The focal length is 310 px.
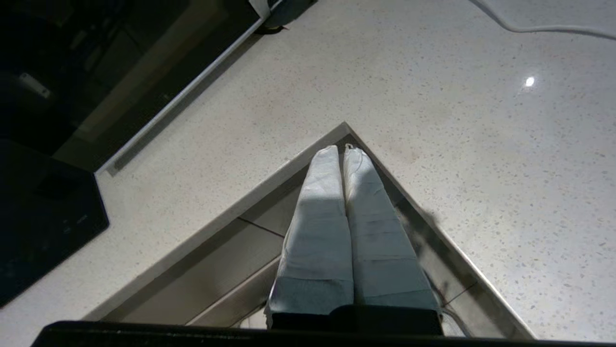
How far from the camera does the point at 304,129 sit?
44.6 cm

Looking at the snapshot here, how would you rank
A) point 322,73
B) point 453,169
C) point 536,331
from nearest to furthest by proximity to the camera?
point 536,331 → point 453,169 → point 322,73

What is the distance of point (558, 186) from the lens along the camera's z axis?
1.082 feet

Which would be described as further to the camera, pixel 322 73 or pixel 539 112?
pixel 322 73

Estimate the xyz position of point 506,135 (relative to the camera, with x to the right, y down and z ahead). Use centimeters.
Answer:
(23.6, -4.5, 36.4)

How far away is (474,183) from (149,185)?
46.8 cm

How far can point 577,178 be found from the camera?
32.8 cm

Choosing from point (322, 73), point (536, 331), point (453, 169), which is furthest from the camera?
point (322, 73)

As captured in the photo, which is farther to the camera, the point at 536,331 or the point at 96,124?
the point at 96,124

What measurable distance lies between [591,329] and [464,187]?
0.559ft

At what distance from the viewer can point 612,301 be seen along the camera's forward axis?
286mm

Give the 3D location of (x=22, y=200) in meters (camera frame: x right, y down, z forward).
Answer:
(-0.524, 0.049, 0.559)

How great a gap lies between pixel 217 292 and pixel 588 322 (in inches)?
26.27

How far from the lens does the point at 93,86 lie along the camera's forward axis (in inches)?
15.90

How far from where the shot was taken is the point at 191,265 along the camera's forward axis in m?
0.535

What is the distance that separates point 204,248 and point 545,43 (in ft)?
1.910

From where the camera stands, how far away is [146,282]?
18.28 inches

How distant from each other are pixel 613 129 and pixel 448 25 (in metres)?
0.237

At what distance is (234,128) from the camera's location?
1.584 ft

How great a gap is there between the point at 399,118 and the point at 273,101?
0.192 meters

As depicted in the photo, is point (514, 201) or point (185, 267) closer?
point (514, 201)

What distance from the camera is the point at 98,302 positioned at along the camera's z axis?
1.460 feet

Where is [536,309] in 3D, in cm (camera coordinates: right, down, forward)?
(22.5, 13.4, 30.0)
